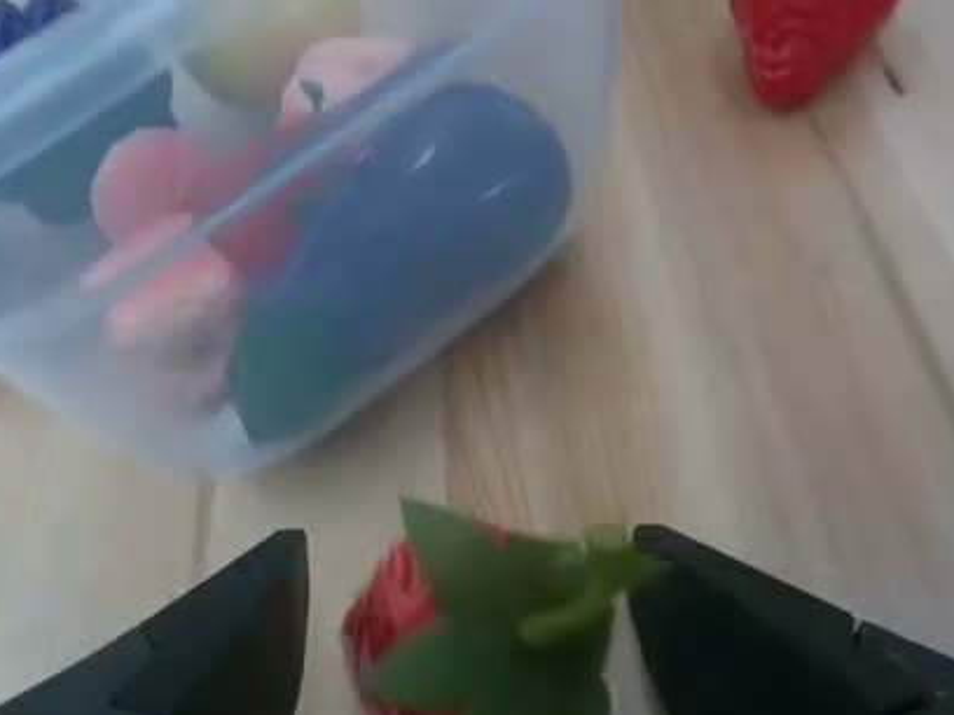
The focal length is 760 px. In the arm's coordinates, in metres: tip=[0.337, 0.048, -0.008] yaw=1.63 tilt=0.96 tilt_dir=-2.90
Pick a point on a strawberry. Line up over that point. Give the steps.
Strawberry: at (482, 643)
Spot straight below the gripper: (474, 555)
Error right in the picture ≈ 0.003 m
Error up in the picture ≈ -0.017 m
Picture right, in the arm's axes = (cos(yaw), sin(yaw)) = (cos(1.63), sin(1.63)) = (-0.059, 0.998)
Picture up, in the arm's axes = (-sin(yaw), cos(yaw)) = (-0.998, -0.059)
Move = error right × picture right + error up × picture up = 0.003 × (-0.059, 0.998) + (-0.017) × (-0.998, -0.059) = (0.017, 0.004) m
New position = tip + move = (0.337, 0.048) + (0.017, 0.004) = (0.354, 0.052) m
Distance to move = √(0.017² + 0.004²) = 0.017 m
Already lined up (within 0.02 m)? 0.017 < 0.02, so yes
